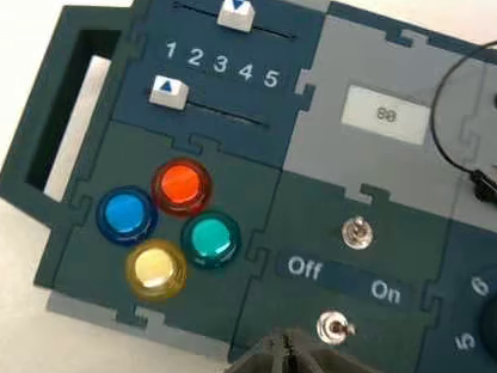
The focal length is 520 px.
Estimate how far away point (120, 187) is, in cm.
28.1
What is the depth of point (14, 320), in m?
0.355
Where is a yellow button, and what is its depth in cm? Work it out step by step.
Pixel: (154, 268)
Opposite edges: (126, 276), (185, 262)
Apparent span = √((185 − 126)² + (276 − 262)²) = 61 px
Real span ≈ 3.2 cm
Depth = focal length × real span / apparent span = 520 × 3.2 / 61 = 27.3 cm
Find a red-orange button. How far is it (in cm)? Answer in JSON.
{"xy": [182, 185], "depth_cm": 27.7}
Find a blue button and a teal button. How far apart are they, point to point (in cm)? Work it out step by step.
Blue button: pixel (127, 213), depth ≈ 27.3 cm
Teal button: pixel (212, 240), depth ≈ 27.3 cm
Offset in the image plane ≈ 4.7 cm
Depth offset = 27.3 − 27.3 = 0.0 cm
Distance = √(offset in the image plane² + depth offset²) = √(4.7² + 0.0²) = 4.7 cm
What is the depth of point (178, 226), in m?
0.282
